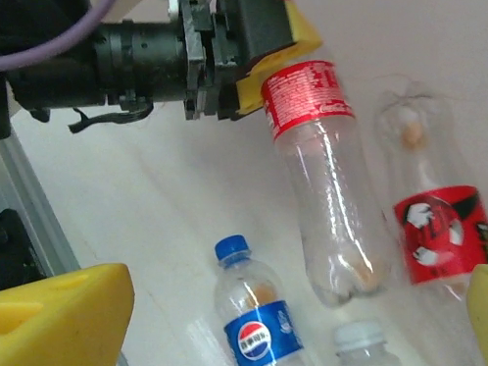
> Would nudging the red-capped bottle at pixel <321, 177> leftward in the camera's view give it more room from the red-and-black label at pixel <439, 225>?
yes
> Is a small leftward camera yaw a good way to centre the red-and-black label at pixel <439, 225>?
no
